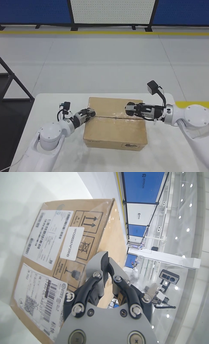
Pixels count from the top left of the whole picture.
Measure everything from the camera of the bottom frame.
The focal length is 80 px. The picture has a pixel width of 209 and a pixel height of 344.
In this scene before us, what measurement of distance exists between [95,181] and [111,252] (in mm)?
1579

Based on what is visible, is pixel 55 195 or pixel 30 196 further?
pixel 55 195

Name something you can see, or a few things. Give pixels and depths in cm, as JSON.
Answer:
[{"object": "box", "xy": [112, 240], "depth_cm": 14.6}]

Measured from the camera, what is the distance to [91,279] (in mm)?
82

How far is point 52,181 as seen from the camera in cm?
15.7

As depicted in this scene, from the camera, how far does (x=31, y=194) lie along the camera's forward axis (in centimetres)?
13.2

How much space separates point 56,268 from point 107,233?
0.09 metres

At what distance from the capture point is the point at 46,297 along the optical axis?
10.6cm

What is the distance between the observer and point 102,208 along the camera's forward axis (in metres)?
0.11

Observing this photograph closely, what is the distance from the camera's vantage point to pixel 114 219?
0.414 feet

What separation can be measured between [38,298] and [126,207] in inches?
135.96

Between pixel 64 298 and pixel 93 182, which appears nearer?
pixel 64 298

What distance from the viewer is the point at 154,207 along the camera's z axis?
8.011 ft

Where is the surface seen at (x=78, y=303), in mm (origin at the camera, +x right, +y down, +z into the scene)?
(-23, 37, 61)

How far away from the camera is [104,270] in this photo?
0.11 m

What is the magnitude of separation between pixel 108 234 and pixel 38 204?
0.16 meters

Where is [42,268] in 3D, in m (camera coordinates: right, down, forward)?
(-0.102, 0.016, 0.119)

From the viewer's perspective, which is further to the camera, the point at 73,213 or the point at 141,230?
the point at 141,230
